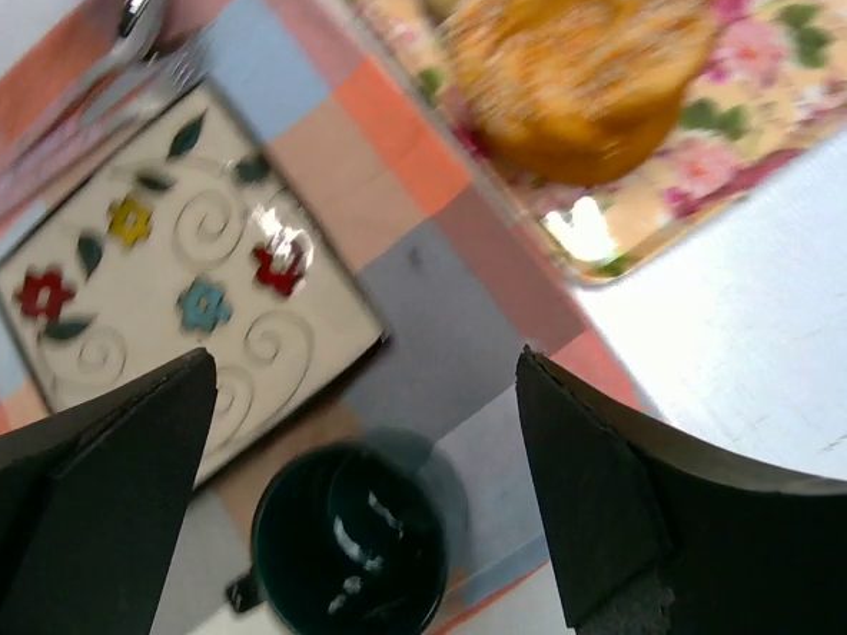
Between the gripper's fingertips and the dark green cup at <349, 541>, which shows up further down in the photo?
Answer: the dark green cup at <349, 541>
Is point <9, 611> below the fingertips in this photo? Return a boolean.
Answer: true
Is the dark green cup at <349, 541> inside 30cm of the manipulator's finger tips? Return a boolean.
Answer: true
